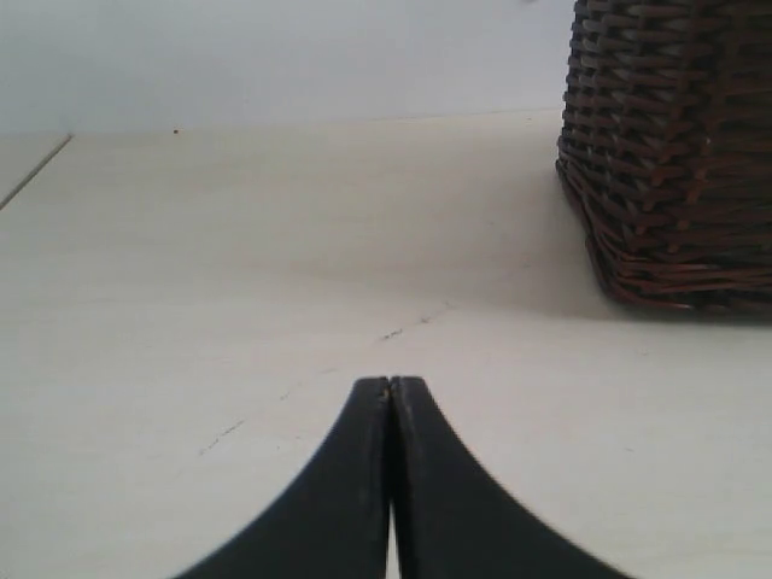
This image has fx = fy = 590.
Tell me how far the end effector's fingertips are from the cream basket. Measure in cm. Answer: not in view
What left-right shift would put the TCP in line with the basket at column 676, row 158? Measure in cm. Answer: right 16.2cm
